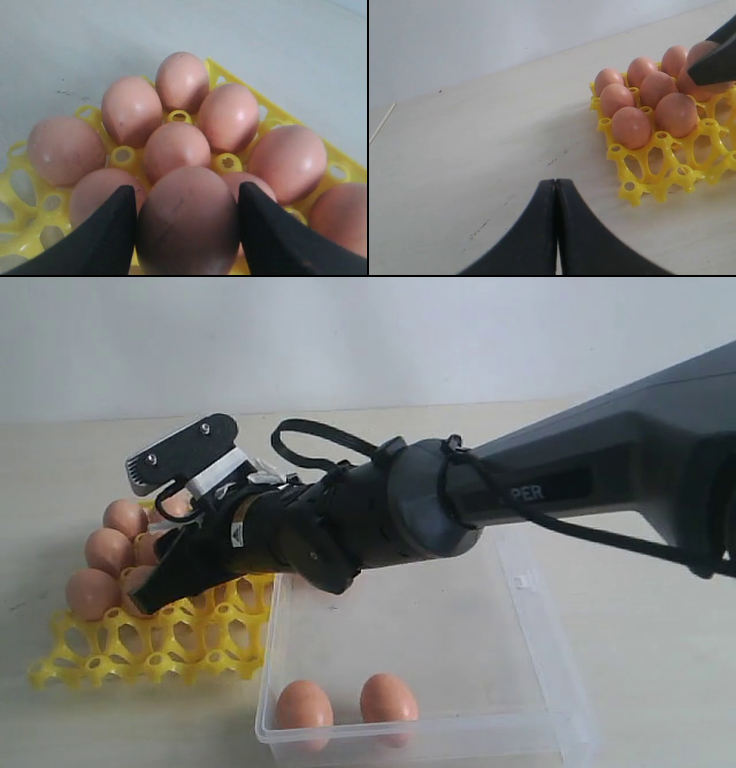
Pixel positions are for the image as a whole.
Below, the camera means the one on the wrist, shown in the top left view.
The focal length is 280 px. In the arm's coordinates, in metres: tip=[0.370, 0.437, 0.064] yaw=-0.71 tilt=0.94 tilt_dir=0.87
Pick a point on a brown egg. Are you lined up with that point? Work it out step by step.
Brown egg: pixel (186, 224)
Spot straight below the gripper: (186, 206)
Gap right in the image ~ 0.000 m
Gap up in the image ~ -0.012 m
Image right, in the arm's axes = (cos(yaw), sin(yaw)) = (cos(-0.71), sin(-0.71)) = (0.758, -0.652)
Image up, in the arm's axes = (-sin(yaw), cos(yaw)) = (0.652, 0.758)
Move = gap right * image right + gap up * image up = 0.000 * (0.758, -0.652) + (-0.012) * (0.652, 0.758) = (-0.008, -0.009) m
Goal = tip + move = (0.370, 0.437) + (-0.008, -0.009) = (0.362, 0.428) m
Length of the move = sqrt((-0.008)**2 + (-0.009)**2) = 0.012 m
Lined up (within 0.02 m)? 0.012 < 0.02, so yes
